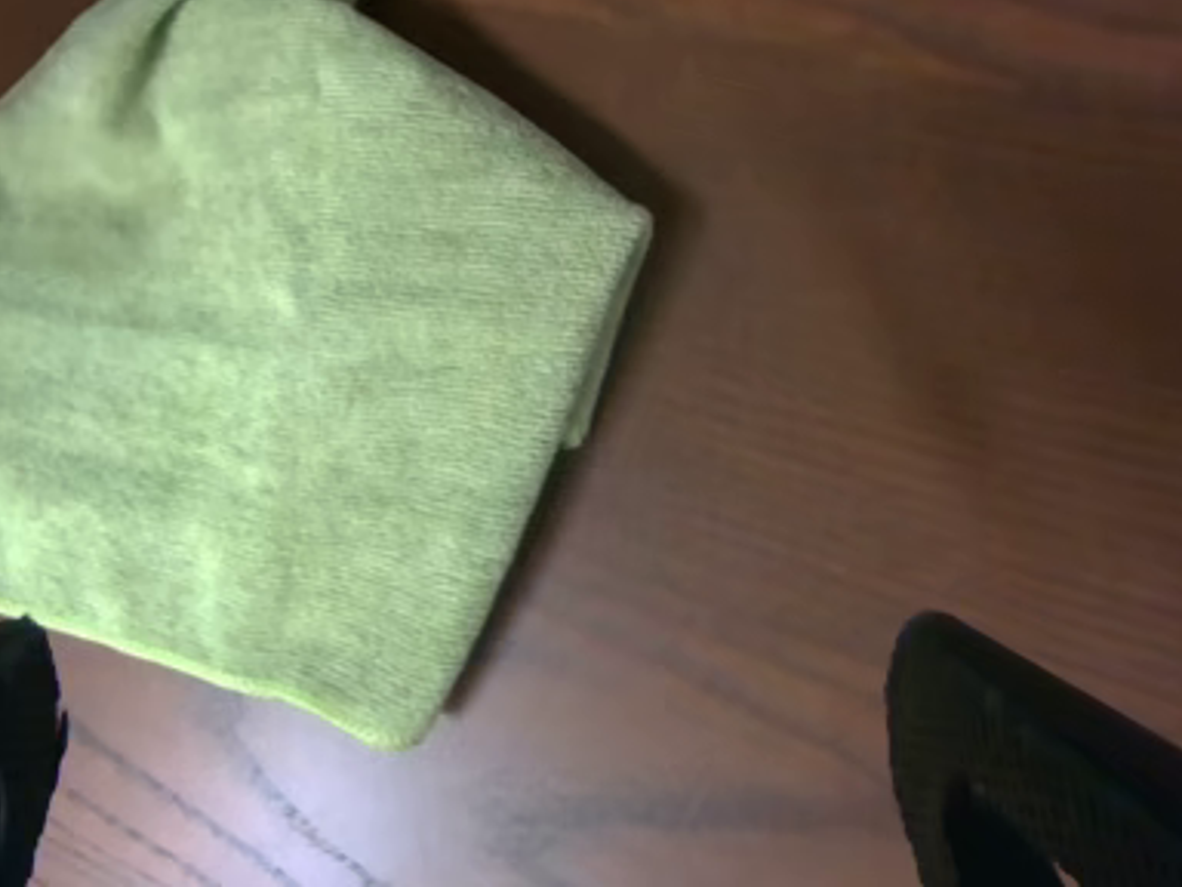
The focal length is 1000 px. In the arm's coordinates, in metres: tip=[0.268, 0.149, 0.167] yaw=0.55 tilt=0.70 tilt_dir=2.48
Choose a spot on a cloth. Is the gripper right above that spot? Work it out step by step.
Cloth: pixel (300, 266)
Going straight down, the gripper lands at: (655, 603)
Offset right in the picture ≈ -0.095 m
Offset up in the picture ≈ 0.092 m
Picture right, in the arm's axes = (cos(yaw), sin(yaw)) = (cos(0.55), sin(0.55)) = (0.853, 0.523)
Picture up, in the arm's axes = (-sin(yaw), cos(yaw)) = (-0.523, 0.853)
Move = offset right · picture right + offset up · picture up = -0.095 · (0.853, 0.523) + 0.092 · (-0.523, 0.853) = (-0.129, 0.029) m
Target = tip + move = (0.268, 0.149) + (-0.129, 0.029) = (0.139, 0.178) m
Length of the move = √((-0.129)² + 0.029²) = 0.132 m
Lined up (within 0.02 m)? 0.132 ≥ 0.02, so no
